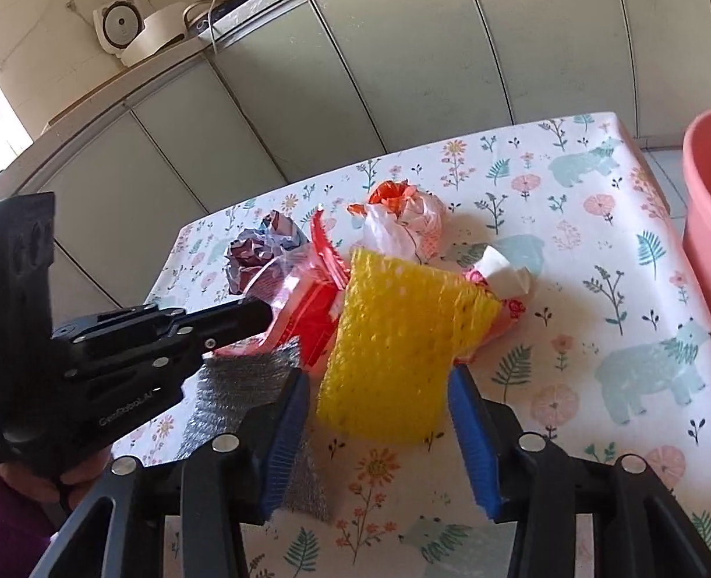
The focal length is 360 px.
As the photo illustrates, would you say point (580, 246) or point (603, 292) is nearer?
point (603, 292)

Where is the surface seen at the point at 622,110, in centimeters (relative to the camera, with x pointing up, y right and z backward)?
(51.6, 76.2, -72.3)

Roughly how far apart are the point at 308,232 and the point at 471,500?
0.26 m

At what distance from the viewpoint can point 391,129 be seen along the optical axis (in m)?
1.00

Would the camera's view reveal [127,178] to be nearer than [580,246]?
No

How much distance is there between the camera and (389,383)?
14.7 cm

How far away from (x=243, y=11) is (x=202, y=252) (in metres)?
0.83

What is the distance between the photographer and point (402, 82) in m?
0.87

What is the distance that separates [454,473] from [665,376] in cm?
11.0

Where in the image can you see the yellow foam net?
(400,347)

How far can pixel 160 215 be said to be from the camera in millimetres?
759

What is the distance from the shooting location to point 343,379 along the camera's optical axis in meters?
0.15

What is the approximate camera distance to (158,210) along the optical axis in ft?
2.48

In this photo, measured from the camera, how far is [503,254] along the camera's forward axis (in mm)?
210

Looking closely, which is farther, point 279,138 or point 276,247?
point 279,138

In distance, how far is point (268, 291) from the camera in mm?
212

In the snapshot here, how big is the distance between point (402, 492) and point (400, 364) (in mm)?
63

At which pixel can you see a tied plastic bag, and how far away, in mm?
(406, 219), 219 mm

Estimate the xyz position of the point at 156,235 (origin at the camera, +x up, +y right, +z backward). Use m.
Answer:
(0.123, -0.471, -0.748)
